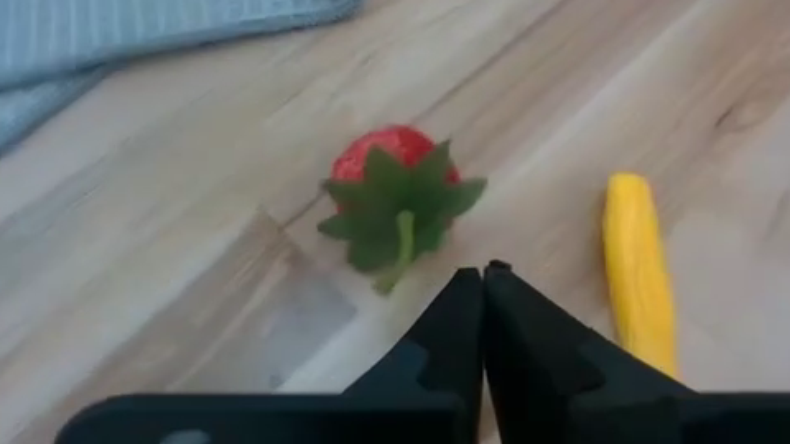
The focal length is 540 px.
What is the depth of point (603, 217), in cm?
14.5
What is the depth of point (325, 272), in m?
0.141
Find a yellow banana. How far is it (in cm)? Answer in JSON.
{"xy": [637, 265], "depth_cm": 13.3}
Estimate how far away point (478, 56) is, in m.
0.176
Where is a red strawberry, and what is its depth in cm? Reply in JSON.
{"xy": [399, 191], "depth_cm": 12.0}
